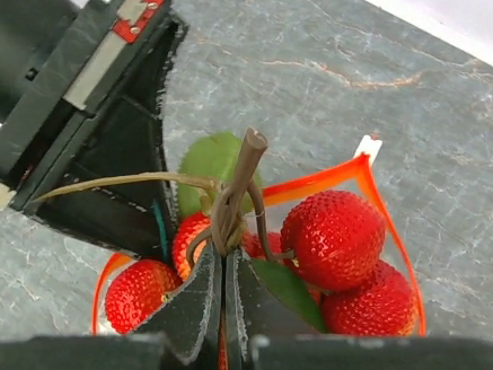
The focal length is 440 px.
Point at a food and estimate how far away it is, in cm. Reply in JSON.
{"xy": [335, 230], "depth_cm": 16.9}
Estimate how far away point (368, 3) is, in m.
0.546
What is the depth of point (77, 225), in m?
0.192
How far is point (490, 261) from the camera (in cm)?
38.5
